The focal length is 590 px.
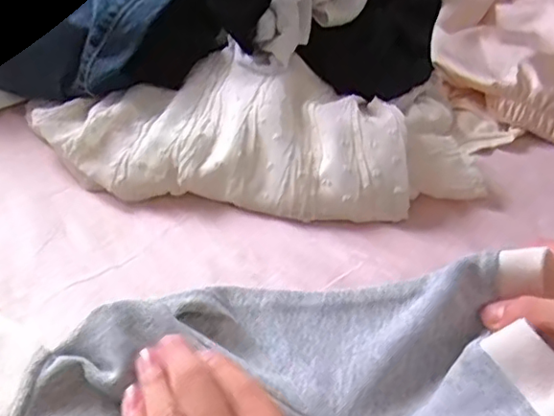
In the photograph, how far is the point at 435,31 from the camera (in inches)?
24.23

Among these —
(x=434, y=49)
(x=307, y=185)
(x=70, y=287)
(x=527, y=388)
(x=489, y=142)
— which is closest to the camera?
(x=527, y=388)

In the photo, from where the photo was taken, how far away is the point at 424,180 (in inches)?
17.85

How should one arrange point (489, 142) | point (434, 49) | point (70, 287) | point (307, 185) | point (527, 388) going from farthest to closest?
point (434, 49) > point (489, 142) > point (307, 185) > point (70, 287) > point (527, 388)

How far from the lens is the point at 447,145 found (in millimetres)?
480

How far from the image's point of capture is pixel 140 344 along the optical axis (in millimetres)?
325

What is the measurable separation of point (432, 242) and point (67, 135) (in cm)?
29.7

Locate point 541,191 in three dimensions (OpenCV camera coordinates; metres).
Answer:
(0.216, -0.014, 0.483)

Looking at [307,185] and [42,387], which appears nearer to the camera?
[42,387]

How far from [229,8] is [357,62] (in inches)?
5.43

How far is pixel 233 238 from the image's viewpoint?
1.407ft

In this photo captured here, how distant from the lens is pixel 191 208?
17.91 inches

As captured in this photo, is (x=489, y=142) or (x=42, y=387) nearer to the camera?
(x=42, y=387)

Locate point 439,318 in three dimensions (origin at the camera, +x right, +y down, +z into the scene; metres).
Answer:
(0.092, 0.063, 0.334)

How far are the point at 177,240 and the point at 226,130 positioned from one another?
9.7cm

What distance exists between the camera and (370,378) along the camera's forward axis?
316 millimetres

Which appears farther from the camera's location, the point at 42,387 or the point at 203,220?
the point at 203,220

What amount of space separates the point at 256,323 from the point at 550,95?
0.36 m

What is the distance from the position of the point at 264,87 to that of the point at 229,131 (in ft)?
0.20

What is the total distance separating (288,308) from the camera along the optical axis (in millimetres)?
362

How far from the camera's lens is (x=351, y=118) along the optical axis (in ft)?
1.52

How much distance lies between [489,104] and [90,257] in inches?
14.96

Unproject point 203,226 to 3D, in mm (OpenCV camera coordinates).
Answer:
(-55, 14, 439)
